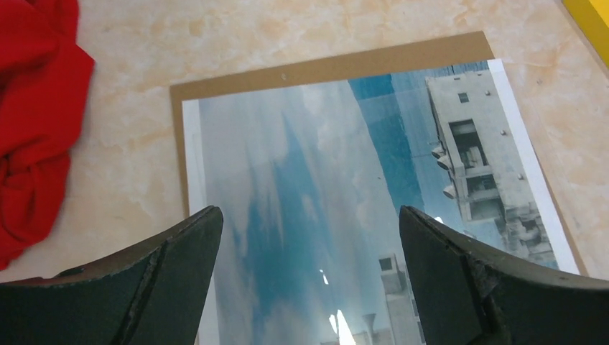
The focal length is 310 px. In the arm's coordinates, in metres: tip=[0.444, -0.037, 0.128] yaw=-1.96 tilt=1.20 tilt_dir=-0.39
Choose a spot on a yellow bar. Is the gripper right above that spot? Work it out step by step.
Yellow bar: pixel (590, 21)
Where the gripper would land: (309, 238)
Gap right in the picture ~ 0.277 m
Gap up in the picture ~ 0.210 m
Picture right, in the arm's axes = (cos(yaw), sin(yaw)) = (cos(-1.96), sin(-1.96)) = (-0.379, -0.925)
Picture up, in the arm's axes = (-sin(yaw), cos(yaw)) = (0.925, -0.379)
Move = gap right * picture right + gap up * picture up = 0.277 * (-0.379, -0.925) + 0.210 * (0.925, -0.379) = (0.089, -0.336) m
New position = tip + move = (0.444, -0.037) + (0.089, -0.336) = (0.533, -0.373) m
Distance to move = sqrt(0.089**2 + (-0.336)**2) = 0.348 m
Lined up (within 0.02 m)? 0.348 >= 0.02, so no
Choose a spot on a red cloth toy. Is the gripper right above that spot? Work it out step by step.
Red cloth toy: pixel (45, 64)
Where the gripper would land: (309, 238)
Gap right in the picture ~ -0.216 m
Gap up in the picture ~ 0.134 m
Picture right, in the arm's axes = (cos(yaw), sin(yaw)) = (cos(-1.96), sin(-1.96)) = (-0.379, -0.925)
Picture up, in the arm's axes = (-sin(yaw), cos(yaw)) = (0.925, -0.379)
Move = gap right * picture right + gap up * picture up = -0.216 * (-0.379, -0.925) + 0.134 * (0.925, -0.379) = (0.206, 0.149) m
New position = tip + move = (0.444, -0.037) + (0.206, 0.149) = (0.650, 0.112) m
Distance to move = sqrt(0.206**2 + 0.149**2) = 0.254 m
Lined up (within 0.02 m)? 0.254 >= 0.02, so no
